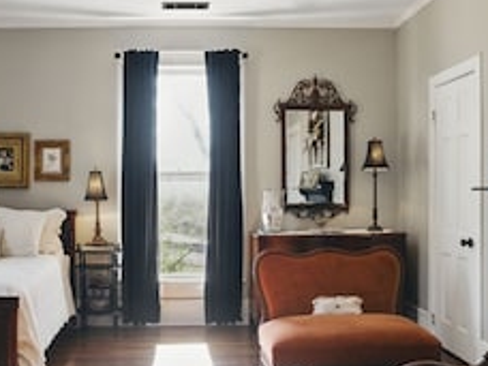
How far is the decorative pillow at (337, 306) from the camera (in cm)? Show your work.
Opposite edges: (312, 305), (363, 304)
Real size ≈ 32.9 cm
Size in pixels = √((363 − 312)² + (305 − 304)²) = 51 px
Focal length ≈ 670 px
Distance from the camera = focal length × real size / size in pixels = 670 × 32.9 / 51 = 432.2 cm
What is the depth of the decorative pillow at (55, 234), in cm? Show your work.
Opposite edges: (56, 208), (52, 254)
Real size ≈ 38.9 cm
Size in pixels = √((56 − 52)² + (254 − 208)²) = 46 px
Distance from the camera = focal length × real size / size in pixels = 670 × 38.9 / 46 = 566.6 cm
